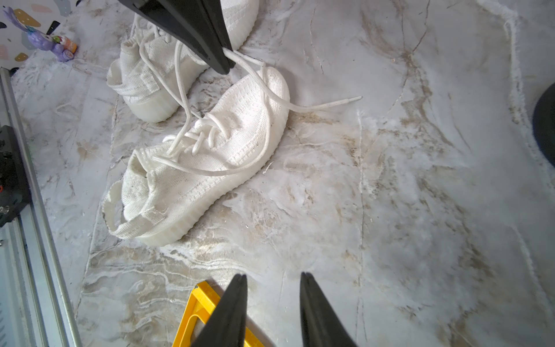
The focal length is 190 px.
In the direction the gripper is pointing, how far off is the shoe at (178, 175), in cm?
Close to 10.8 cm.

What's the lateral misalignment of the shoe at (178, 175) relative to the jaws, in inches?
Just about 3.8 in to the left.

